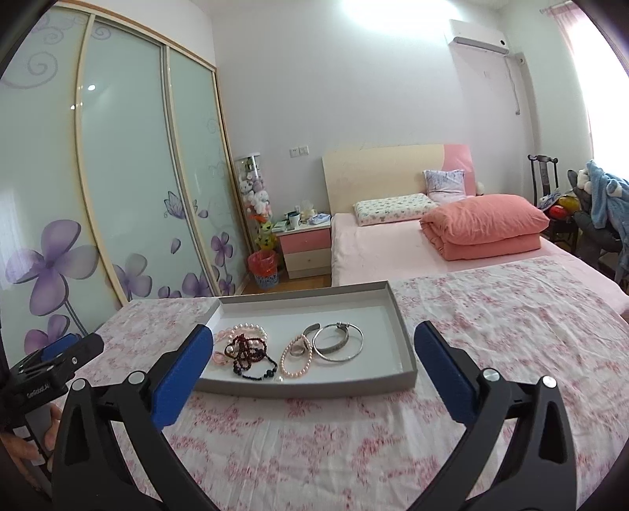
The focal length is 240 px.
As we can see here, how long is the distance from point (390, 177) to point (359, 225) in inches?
25.65

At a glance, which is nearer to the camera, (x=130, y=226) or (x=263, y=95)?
(x=130, y=226)

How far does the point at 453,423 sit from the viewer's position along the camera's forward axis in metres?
0.17

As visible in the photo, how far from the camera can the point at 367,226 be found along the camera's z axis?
1792 mm

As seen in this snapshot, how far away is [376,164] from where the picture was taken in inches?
81.04

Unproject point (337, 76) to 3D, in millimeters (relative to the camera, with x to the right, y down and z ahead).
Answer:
(225, -1686, 1828)

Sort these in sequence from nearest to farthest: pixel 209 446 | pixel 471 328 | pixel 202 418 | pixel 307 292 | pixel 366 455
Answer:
pixel 366 455, pixel 209 446, pixel 202 418, pixel 471 328, pixel 307 292

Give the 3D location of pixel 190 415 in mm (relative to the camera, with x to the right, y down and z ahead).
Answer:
(-158, 205, 231)

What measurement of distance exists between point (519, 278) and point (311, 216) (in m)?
1.92

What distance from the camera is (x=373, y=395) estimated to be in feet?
0.78

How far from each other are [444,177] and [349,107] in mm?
1084

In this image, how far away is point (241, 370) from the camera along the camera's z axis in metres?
0.30

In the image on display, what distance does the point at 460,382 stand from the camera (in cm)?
6.2

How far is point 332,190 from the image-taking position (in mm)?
2170

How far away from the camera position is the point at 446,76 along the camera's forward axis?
5.501 feet

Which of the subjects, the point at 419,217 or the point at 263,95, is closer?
the point at 419,217

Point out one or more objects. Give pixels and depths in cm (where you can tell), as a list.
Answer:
- wall air conditioner (477, 39)
- silver bangle (339, 346)
- pink bed (393, 244): 142.2 cm
- pink floral cloth (491, 322): 28.4 cm
- pink pearl bracelet (297, 360)
- dark red bead strand (245, 352)

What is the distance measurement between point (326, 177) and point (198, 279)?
140.5 cm
